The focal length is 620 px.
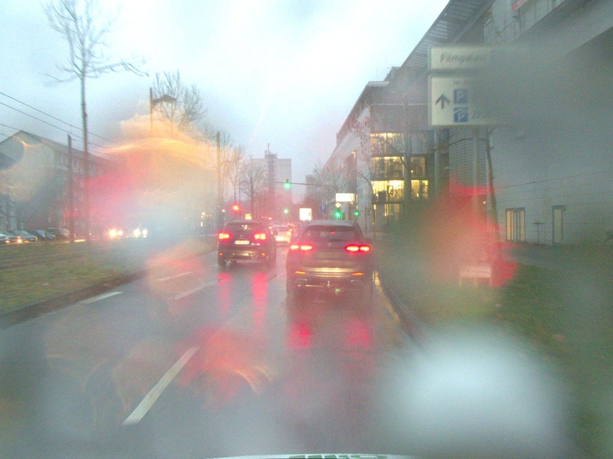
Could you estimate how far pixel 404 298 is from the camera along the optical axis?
12.1m

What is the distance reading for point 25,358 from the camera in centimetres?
700

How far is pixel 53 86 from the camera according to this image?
57.0 feet

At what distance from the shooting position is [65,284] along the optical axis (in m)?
13.2

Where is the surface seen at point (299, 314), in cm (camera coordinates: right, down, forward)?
(-14, 162, 1227)

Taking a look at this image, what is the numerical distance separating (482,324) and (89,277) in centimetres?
1046

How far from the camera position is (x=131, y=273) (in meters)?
17.2

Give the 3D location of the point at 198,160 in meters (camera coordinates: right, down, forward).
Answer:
(-7.67, -4.72, 43.89)

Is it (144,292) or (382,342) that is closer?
(382,342)

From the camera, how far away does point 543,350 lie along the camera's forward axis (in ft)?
21.6

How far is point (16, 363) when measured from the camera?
674 centimetres

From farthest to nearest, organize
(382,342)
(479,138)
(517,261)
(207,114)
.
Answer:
(207,114) → (517,261) → (479,138) → (382,342)

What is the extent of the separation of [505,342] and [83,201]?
13625 mm

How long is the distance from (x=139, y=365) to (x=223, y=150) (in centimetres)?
5122

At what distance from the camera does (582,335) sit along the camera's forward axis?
7.30 metres

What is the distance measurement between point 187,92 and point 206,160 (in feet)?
48.6

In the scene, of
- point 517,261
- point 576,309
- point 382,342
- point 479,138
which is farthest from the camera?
point 517,261

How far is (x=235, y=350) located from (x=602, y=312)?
554cm

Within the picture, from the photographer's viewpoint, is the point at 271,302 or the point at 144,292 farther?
the point at 144,292

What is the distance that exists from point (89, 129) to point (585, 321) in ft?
46.2

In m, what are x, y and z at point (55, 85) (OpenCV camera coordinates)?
(-7.06, -3.85, 17.36)

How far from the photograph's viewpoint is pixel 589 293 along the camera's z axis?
11.0m

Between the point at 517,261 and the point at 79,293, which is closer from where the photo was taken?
the point at 79,293
